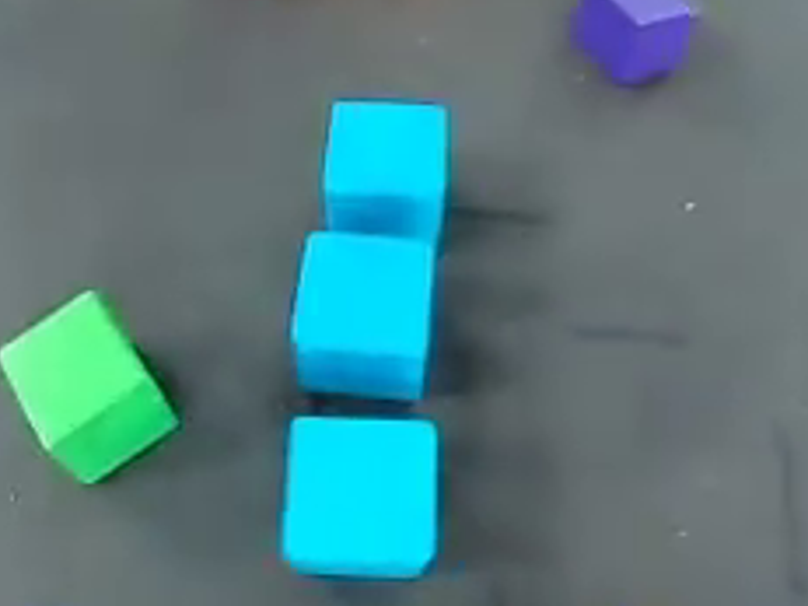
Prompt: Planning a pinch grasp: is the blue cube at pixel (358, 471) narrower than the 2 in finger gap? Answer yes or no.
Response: Yes.

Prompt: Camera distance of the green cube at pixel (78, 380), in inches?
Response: About 6.3 in.

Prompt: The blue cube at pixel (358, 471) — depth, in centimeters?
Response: About 15.1 cm.

